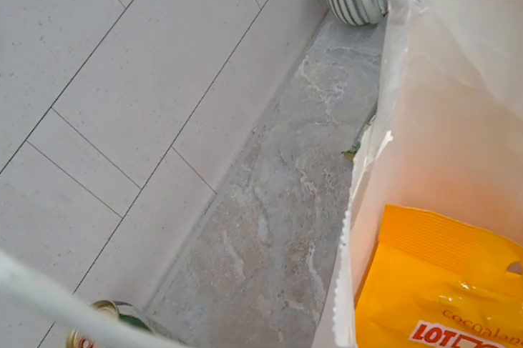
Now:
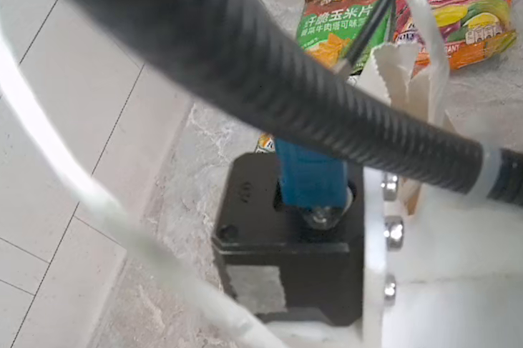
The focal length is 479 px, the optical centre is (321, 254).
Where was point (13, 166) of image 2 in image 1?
[126, 83]
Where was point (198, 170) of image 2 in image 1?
[301, 125]
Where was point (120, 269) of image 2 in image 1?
[205, 209]
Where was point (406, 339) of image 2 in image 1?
moved
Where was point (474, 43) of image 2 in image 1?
out of view
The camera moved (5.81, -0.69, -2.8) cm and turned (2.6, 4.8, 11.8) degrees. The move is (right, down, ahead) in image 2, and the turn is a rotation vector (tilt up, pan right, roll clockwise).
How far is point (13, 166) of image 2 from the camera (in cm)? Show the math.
In image 1: (126, 83)
Lens distortion: small, but non-square pixels can throw off triangulation
Depth ≈ 52.5 cm
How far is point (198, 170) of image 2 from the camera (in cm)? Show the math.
In image 1: (301, 125)
Lens distortion: small, but non-square pixels can throw off triangulation
Depth ≈ 62.5 cm
